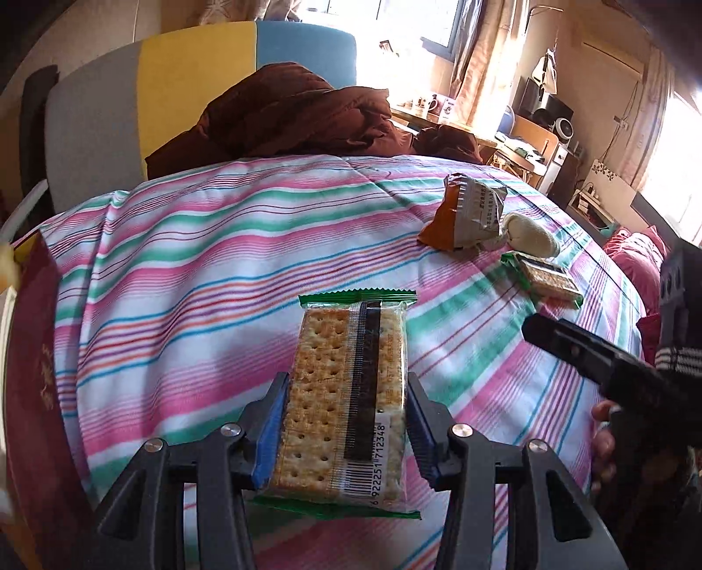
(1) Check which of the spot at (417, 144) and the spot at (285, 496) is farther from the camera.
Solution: The spot at (417, 144)
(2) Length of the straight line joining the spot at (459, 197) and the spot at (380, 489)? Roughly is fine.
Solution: 25 cm
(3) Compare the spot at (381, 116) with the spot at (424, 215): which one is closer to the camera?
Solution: The spot at (424, 215)
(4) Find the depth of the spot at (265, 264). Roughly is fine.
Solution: 18 cm
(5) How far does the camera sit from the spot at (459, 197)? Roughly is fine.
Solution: 23 cm
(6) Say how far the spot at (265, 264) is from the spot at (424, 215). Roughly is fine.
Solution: 18 cm
